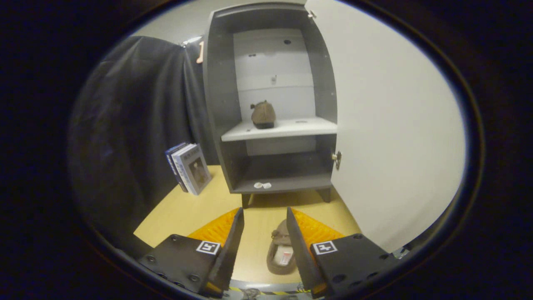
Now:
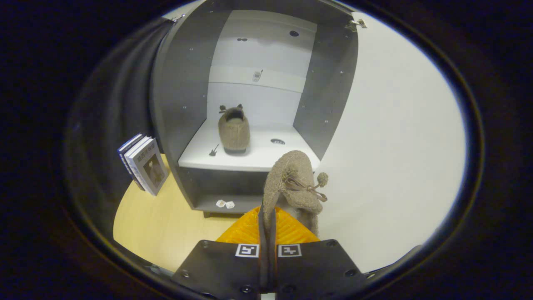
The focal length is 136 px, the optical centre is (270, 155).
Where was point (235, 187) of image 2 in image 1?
[274, 172]
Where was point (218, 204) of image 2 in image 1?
[256, 186]
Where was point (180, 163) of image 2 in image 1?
[223, 138]
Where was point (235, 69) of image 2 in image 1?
[255, 78]
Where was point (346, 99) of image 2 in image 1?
[335, 71]
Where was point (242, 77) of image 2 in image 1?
[262, 84]
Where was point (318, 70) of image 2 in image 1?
[315, 63]
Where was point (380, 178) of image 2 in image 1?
[378, 105]
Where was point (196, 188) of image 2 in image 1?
[237, 173]
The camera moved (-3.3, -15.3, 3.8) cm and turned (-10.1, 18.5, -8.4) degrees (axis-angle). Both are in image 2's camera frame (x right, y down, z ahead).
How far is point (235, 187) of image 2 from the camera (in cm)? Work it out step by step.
In image 1: (274, 172)
Lens distortion: too large to triangulate
Estimated depth ≈ 45.5 cm
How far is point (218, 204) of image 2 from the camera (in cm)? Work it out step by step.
In image 1: (256, 186)
Lens distortion: too large to triangulate
Estimated depth ≈ 37.5 cm
